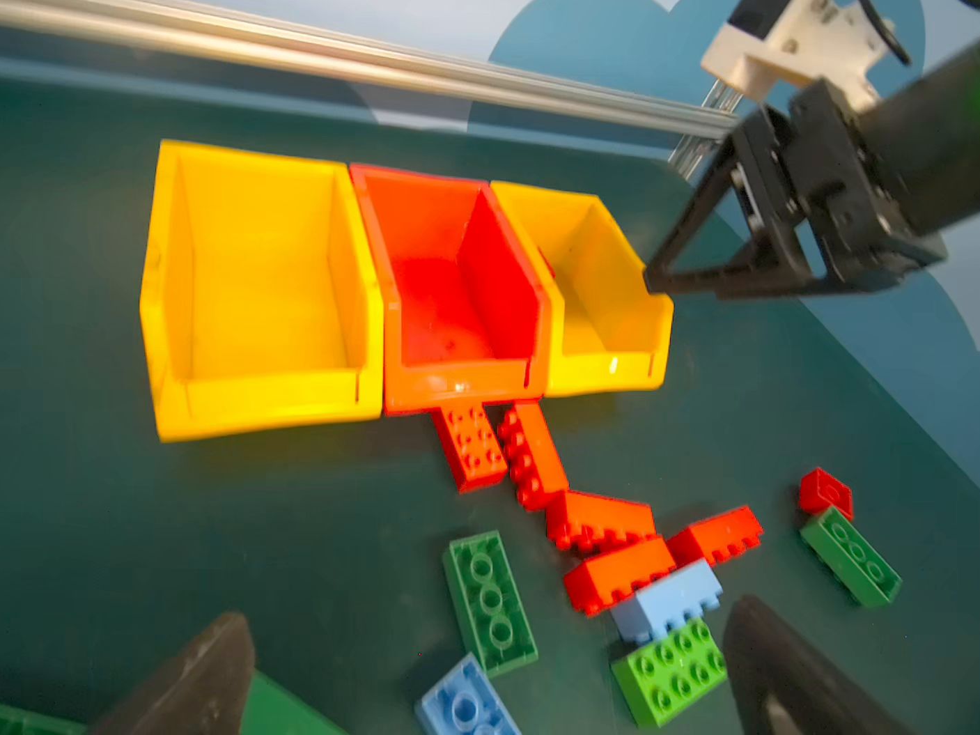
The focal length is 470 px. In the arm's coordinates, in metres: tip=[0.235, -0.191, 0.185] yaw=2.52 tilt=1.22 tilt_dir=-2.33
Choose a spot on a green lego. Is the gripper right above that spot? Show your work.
Green lego: pixel (867, 576)
Going straight down, the gripper lands at: (346, 731)
Error right in the image ≈ 0.368 m
Error up in the image ≈ 0.091 m
Image right, in the arm's axes = (cos(yaw), sin(yaw)) = (cos(2.52), sin(2.52)) = (-0.813, 0.582)
Image up, in the arm's axes = (-sin(yaw), cos(yaw)) = (-0.582, -0.813)
Move = error right × image right + error up × image up = 0.368 × (-0.813, 0.582) + 0.091 × (-0.582, -0.813) = (-0.352, 0.140) m
Target = tip + move = (0.235, -0.191) + (-0.352, 0.140) = (-0.117, -0.051) m
Distance to move = √((-0.352)² + 0.140²) = 0.379 m
Lined up (within 0.02 m)? 0.379 ≥ 0.02, so no
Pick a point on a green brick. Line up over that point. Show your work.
Green brick: pixel (486, 600)
Going straight down, the gripper lands at: (346, 731)
Error right in the image ≈ 0.065 m
Error up in the image ≈ 0.055 m
Image right, in the arm's axes = (cos(yaw), sin(yaw)) = (cos(2.52), sin(2.52)) = (-0.813, 0.582)
Image up, in the arm's axes = (-sin(yaw), cos(yaw)) = (-0.582, -0.813)
Move = error right × image right + error up × image up = 0.065 × (-0.813, 0.582) + 0.055 × (-0.582, -0.813) = (-0.085, -0.007) m
Target = tip + move = (0.235, -0.191) + (-0.085, -0.007) = (0.150, -0.198) m
Distance to move = √((-0.085)² + (-0.007)²) = 0.085 m
Lined up to begin with (within 0.02 m)? 0.085 ≥ 0.02, so no
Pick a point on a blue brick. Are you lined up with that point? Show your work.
Blue brick: pixel (672, 600)
Going straight down, the gripper lands at: (346, 731)
Error right in the image ≈ 0.177 m
Error up in the image ≈ 0.059 m
Image right, in the arm's axes = (cos(yaw), sin(yaw)) = (cos(2.52), sin(2.52)) = (-0.813, 0.582)
Image up, in the arm's axes = (-sin(yaw), cos(yaw)) = (-0.582, -0.813)
Move = error right × image right + error up × image up = 0.177 × (-0.813, 0.582) + 0.059 × (-0.582, -0.813) = (-0.178, 0.055) m
Target = tip + move = (0.235, -0.191) + (-0.178, 0.055) = (0.057, -0.136) m
Distance to move = √((-0.178)² + 0.055²) = 0.186 m
Lined up (within 0.02 m)? 0.186 ≥ 0.02, so no
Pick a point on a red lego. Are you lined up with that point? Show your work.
Red lego: pixel (528, 443)
Going straight down, the gripper lands at: (346, 731)
Error right in the image ≈ 0.089 m
Error up in the image ≈ 0.141 m
Image right, in the arm's axes = (cos(yaw), sin(yaw)) = (cos(2.52), sin(2.52)) = (-0.813, 0.582)
Image up, in the arm's axes = (-sin(yaw), cos(yaw)) = (-0.582, -0.813)
Move = error right × image right + error up × image up = 0.089 × (-0.813, 0.582) + 0.141 × (-0.582, -0.813) = (-0.154, -0.063) m
Target = tip + move = (0.235, -0.191) + (-0.154, -0.063) = (0.081, -0.254) m
Distance to move = √((-0.154)² + (-0.063)²) = 0.166 m
Lined up (within 0.02 m)? 0.166 ≥ 0.02, so no
